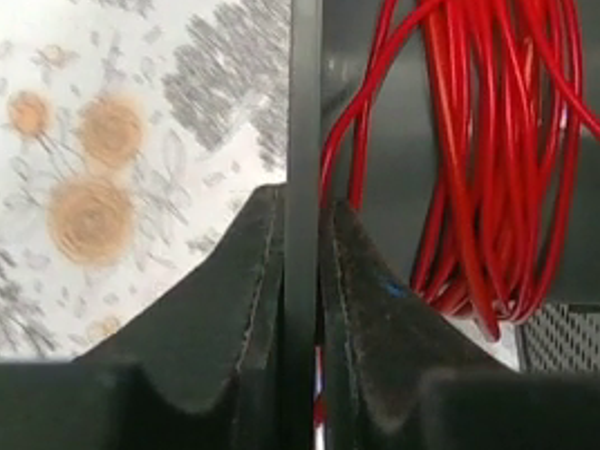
Prompt: quick check: the point at (583, 341) or the point at (455, 258) closer to cam? Answer in a sentence.
Response: Between the point at (583, 341) and the point at (455, 258), the lens is nearest to the point at (455, 258).

Prompt: quick check: the point at (511, 61) or the point at (5, 75) closer to cam? Answer in a sentence.
Response: Between the point at (511, 61) and the point at (5, 75), the lens is nearest to the point at (511, 61).

Prompt: quick check: the point at (446, 200) or the point at (90, 240) closer to cam? Answer in a sentence.
Response: Between the point at (446, 200) and the point at (90, 240), the lens is nearest to the point at (446, 200).

Prompt: How far away from the viewer does the point at (480, 133) sit? Answer in a sentence.
Response: From where the picture was taken, the point at (480, 133) is about 15.2 centimetres away.

Prompt: So how far is the point at (455, 258) from the point at (511, 61)? Answer in a sentence.
Response: As the crow flies, the point at (455, 258) to the point at (511, 61) is 3.7 centimetres.

Prompt: what is distance between the point at (5, 75) and the point at (446, 200)
Answer in a sentence.
Response: Measured point to point, the point at (5, 75) and the point at (446, 200) are 29.5 centimetres apart.

